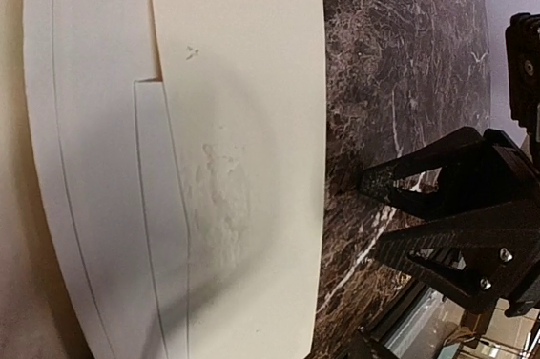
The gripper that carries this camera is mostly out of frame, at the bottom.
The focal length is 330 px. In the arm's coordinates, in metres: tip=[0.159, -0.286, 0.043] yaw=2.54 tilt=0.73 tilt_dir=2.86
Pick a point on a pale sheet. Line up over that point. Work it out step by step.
Pale sheet: pixel (239, 10)
Going straight down, the gripper lands at: (193, 311)
Offset right in the picture ≈ 0.025 m
Offset up in the picture ≈ 0.109 m
Picture right, in the arm's axes = (cos(yaw), sin(yaw)) = (cos(2.54), sin(2.54)) = (-0.824, 0.566)
Picture up, in the arm's axes = (-sin(yaw), cos(yaw)) = (-0.566, -0.824)
Move = offset right * picture right + offset up * picture up = 0.025 * (-0.824, 0.566) + 0.109 * (-0.566, -0.824) = (-0.082, -0.076) m
Target = tip + move = (0.159, -0.286) + (-0.082, -0.076) = (0.077, -0.362) m
Distance to move = sqrt((-0.082)^2 + (-0.076)^2) = 0.112 m
Lined up to begin with (within 0.02 m)? 0.112 >= 0.02, so no
